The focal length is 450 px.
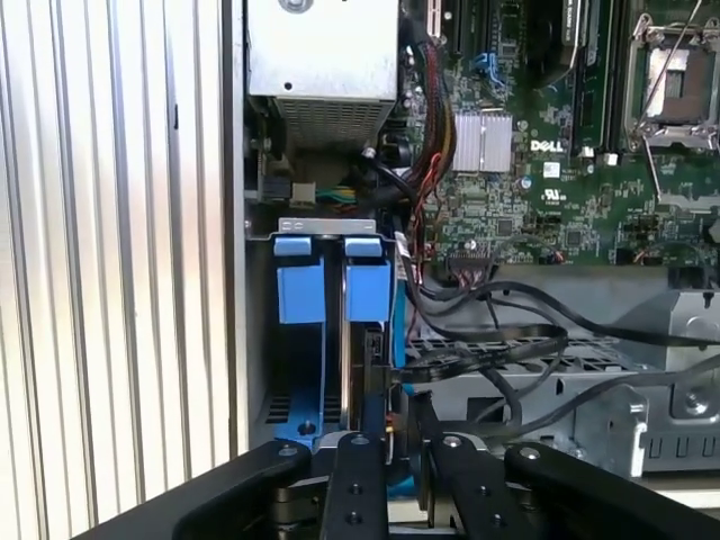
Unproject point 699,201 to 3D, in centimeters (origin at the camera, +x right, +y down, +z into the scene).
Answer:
(27.3, -6.0, 35.3)

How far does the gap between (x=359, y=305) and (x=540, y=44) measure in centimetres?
22.5

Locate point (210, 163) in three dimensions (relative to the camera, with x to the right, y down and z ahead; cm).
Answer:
(-11.1, -8.4, 33.2)

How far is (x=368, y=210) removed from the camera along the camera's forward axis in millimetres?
283

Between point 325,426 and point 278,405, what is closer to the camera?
point 325,426

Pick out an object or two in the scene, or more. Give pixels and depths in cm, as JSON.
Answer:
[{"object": "disk", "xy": [350, 388], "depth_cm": 22.3}]

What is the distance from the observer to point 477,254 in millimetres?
355

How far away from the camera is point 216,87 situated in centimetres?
32.8

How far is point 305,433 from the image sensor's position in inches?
9.52

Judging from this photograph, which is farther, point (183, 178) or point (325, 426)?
point (183, 178)

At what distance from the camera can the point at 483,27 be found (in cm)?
33.0

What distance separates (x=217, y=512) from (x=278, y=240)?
13.2cm

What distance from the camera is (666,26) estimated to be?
34.4 cm

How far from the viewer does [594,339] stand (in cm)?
36.1

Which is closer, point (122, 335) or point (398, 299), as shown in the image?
point (398, 299)

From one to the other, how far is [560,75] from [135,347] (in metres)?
0.359

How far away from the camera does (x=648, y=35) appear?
344mm

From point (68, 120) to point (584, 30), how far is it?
354mm
